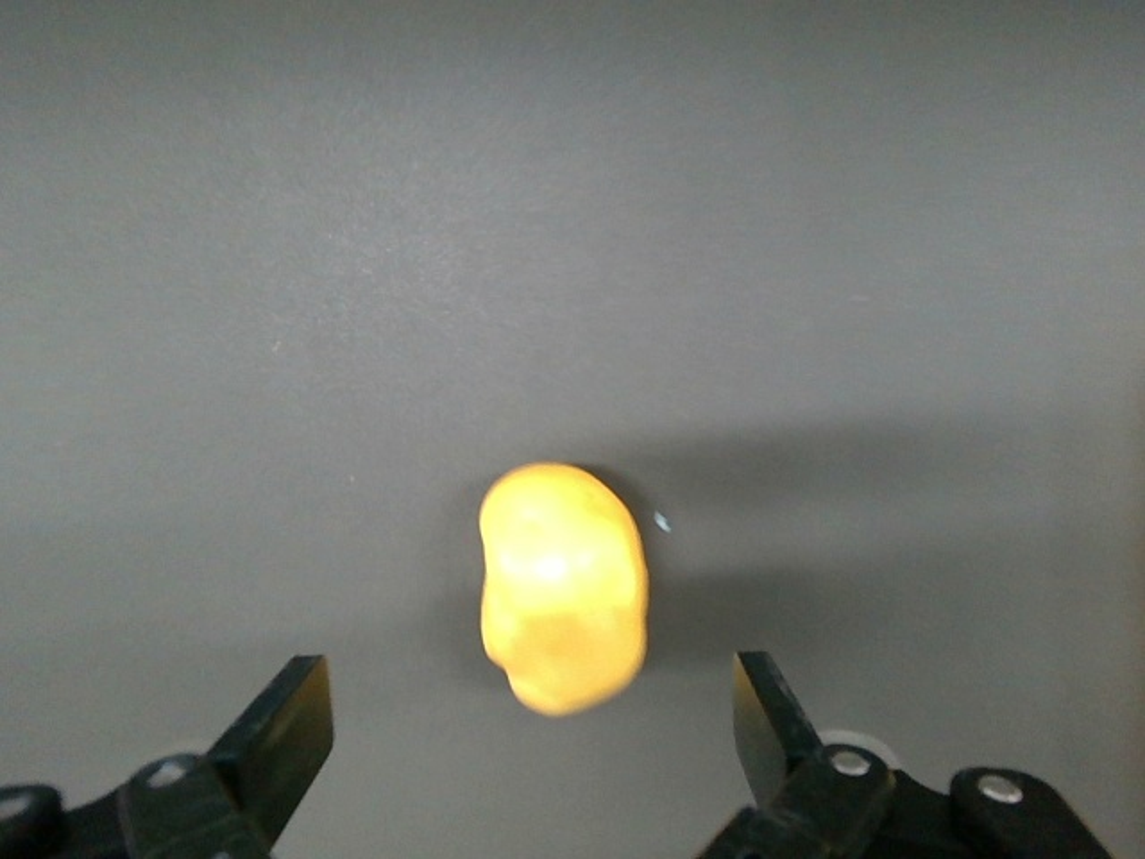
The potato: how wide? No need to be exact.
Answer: About 6 cm.
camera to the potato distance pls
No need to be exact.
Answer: Somewhere near 24 cm.
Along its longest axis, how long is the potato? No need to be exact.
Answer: It's about 9 cm long.
